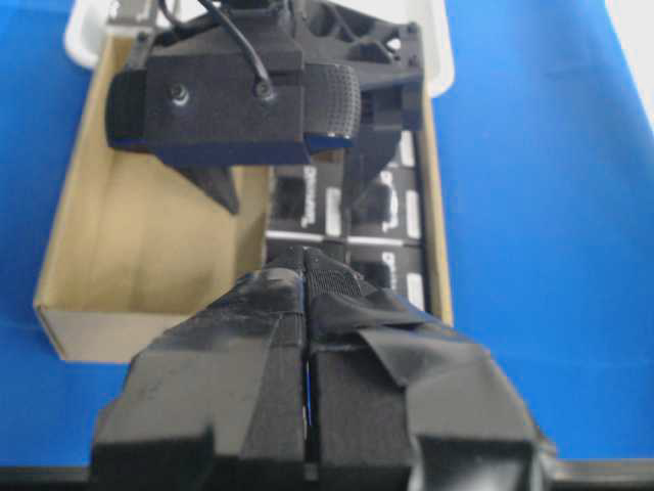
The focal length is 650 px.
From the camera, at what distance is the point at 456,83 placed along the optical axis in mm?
565

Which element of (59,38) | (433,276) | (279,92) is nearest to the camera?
(279,92)

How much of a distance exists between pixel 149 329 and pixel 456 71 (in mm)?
366

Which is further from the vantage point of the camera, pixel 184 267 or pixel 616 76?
pixel 616 76

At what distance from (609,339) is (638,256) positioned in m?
0.080

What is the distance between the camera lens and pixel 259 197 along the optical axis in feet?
1.551

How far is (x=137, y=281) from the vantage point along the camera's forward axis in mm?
424

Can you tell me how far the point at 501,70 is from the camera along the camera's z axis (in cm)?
58.1

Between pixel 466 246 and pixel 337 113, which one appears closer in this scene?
pixel 337 113

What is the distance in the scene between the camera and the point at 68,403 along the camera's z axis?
378mm

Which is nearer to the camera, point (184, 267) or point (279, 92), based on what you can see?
point (279, 92)

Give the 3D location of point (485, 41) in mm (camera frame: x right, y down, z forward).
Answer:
(158, -185, 601)

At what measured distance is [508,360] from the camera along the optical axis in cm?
42.5

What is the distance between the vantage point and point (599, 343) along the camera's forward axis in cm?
44.0

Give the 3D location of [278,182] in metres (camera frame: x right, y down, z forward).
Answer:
(-0.023, -0.037, 0.406)

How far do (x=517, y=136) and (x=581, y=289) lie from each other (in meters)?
0.145

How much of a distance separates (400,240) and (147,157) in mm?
204

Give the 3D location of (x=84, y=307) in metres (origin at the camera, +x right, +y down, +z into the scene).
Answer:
(-0.145, 0.041, 0.409)

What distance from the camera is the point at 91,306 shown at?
1.347ft

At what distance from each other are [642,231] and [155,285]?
1.197ft

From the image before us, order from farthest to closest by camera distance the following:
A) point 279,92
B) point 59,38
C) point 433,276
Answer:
point 59,38 → point 433,276 → point 279,92

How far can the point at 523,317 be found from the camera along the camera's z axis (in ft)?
1.456

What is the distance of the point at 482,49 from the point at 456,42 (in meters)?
0.025
